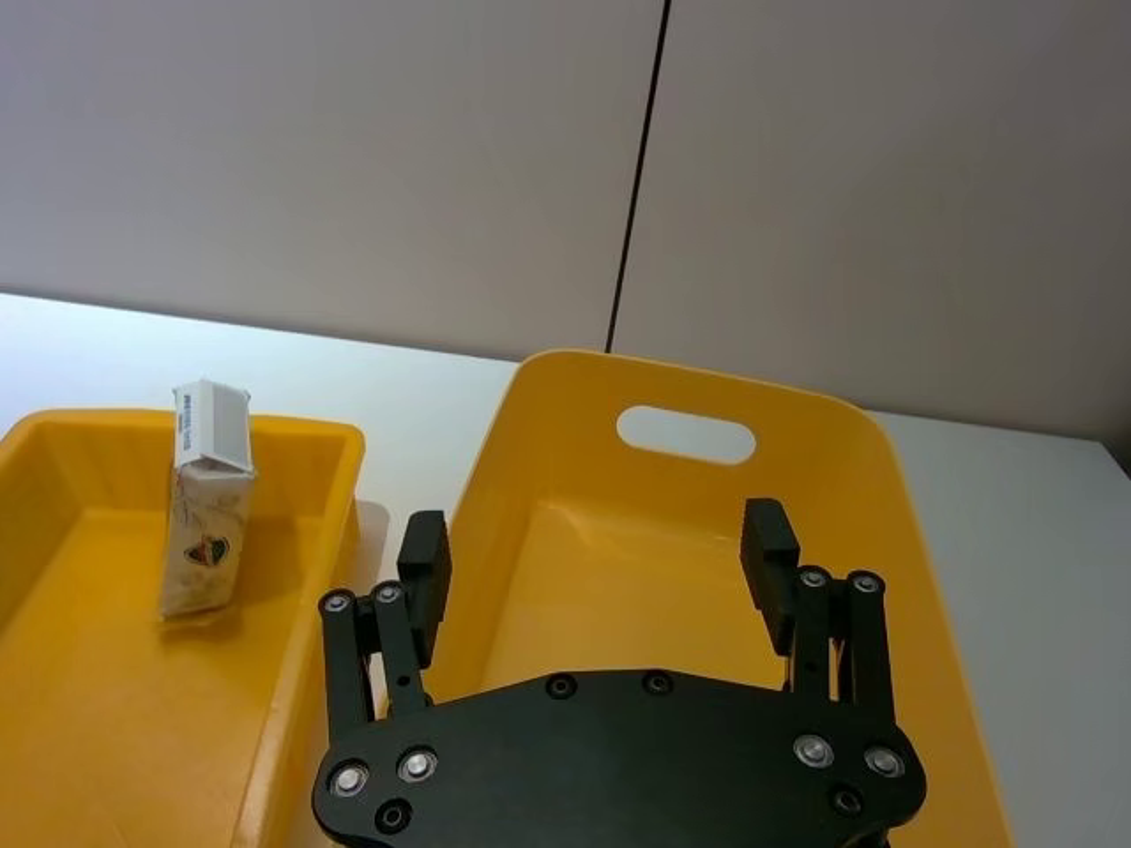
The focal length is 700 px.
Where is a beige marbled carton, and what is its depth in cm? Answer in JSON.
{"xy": [209, 506], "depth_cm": 31.8}
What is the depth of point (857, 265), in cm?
49.0
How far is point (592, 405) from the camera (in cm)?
40.5
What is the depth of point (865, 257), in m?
0.483
